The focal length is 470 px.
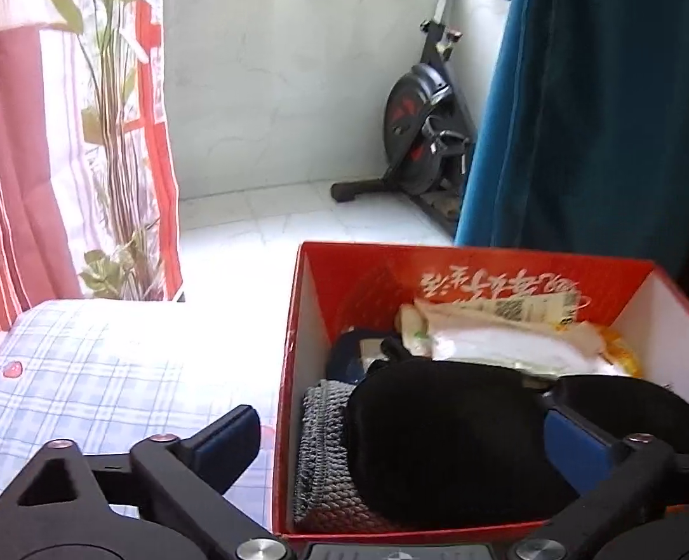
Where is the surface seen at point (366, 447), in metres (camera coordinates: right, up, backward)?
(0.009, -0.075, -0.205)

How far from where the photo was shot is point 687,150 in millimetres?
399

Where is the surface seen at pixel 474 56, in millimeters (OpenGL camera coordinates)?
(424, 771, -1449)

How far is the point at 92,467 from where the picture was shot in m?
0.09

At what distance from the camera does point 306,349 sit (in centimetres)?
29.3

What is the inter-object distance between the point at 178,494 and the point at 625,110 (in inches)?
19.64

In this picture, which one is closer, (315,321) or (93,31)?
(315,321)

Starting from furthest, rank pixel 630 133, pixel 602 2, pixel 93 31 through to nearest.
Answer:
pixel 93 31
pixel 630 133
pixel 602 2

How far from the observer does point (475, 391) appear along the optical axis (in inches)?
9.20

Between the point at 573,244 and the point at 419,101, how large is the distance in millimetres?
1266

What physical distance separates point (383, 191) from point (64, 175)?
1.58 metres

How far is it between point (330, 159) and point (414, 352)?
1886mm

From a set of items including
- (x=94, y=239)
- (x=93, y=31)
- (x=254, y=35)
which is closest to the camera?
(x=93, y=31)

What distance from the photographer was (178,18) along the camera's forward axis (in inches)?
62.42

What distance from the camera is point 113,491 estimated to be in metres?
0.09

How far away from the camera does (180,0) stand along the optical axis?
1547 mm

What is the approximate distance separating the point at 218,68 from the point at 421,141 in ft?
2.88

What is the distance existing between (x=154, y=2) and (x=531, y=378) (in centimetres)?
86.7

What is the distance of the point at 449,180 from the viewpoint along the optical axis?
5.232 feet

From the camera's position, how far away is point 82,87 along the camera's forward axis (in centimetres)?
56.1

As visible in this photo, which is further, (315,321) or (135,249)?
(135,249)

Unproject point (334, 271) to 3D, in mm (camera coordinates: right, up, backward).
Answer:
(-8, 7, -362)

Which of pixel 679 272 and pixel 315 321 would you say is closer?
pixel 315 321
